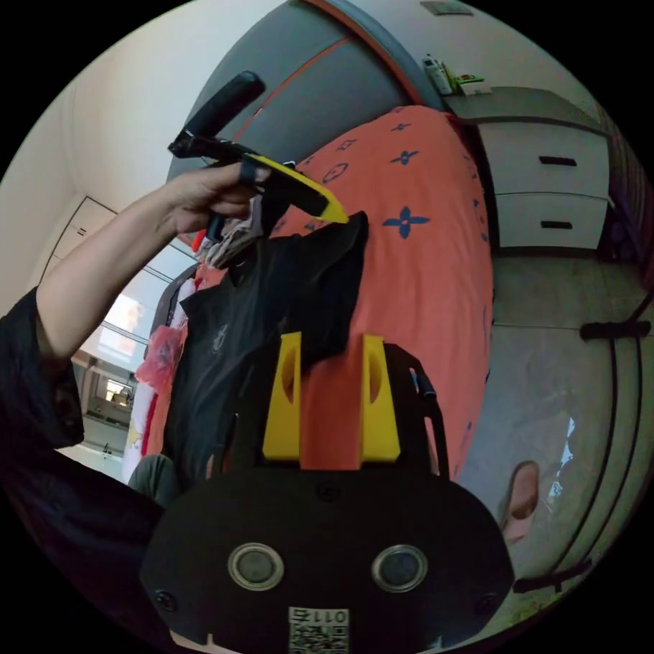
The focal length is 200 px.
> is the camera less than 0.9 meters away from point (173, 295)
no
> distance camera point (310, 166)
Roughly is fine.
0.64 meters
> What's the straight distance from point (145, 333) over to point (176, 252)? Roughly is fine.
1.31 meters
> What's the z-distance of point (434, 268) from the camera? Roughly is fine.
0.21 meters
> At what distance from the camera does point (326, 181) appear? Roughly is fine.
0.49 meters
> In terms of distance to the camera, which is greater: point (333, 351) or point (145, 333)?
point (145, 333)
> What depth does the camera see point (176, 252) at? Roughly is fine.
2.48 meters
